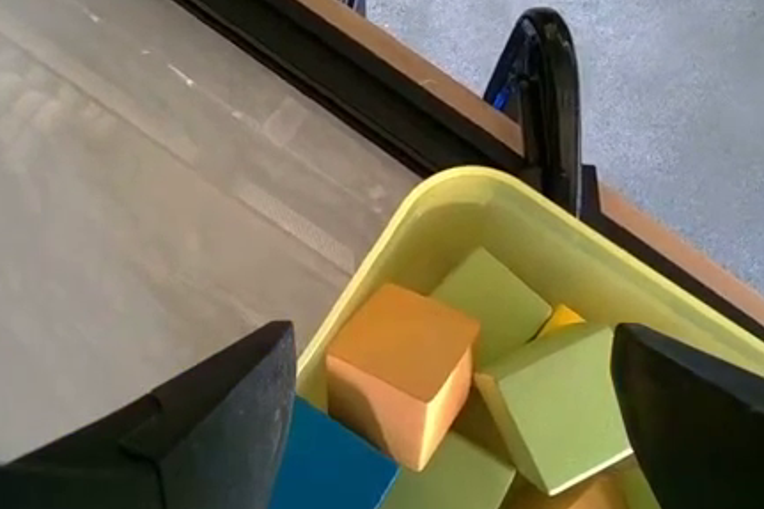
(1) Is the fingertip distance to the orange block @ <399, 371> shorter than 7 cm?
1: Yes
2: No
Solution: 1
